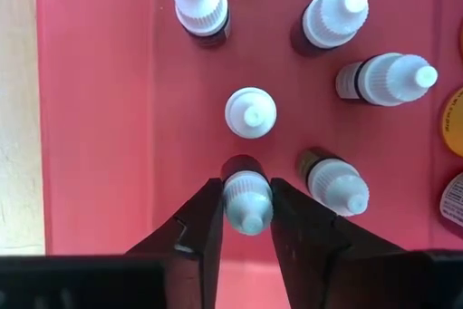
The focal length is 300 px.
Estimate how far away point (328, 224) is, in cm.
7.2
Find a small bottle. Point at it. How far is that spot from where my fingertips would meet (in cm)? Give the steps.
Where the fingertips would meet: pixel (251, 195), depth ≈ 10.9 cm
Small bottle: pixel (201, 4), depth ≈ 8.7 cm
Forward = object depth − fingertip depth = 8.7 − 10.9 = -2.2 cm
Right of the fingertips ≈ -1.7 cm
Down from the fingertips ≈ -6.0 cm
Total distance = √(forward² + right² + down²) = √((-2.2)² + (-1.7)² + (-6.0)²) = 6.6 cm
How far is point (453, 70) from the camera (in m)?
0.126
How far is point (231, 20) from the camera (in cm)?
12.8
